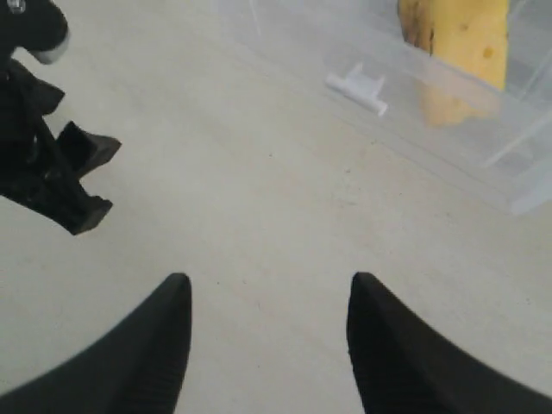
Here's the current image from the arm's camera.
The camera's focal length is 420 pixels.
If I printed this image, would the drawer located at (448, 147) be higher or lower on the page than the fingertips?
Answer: The drawer located at (448, 147) is higher in the image.
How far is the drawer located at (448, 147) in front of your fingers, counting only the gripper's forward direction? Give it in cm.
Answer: Looks like 26 cm.
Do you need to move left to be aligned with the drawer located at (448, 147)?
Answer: nope
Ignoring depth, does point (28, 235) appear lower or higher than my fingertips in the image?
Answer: Point (28, 235) is higher in the image.
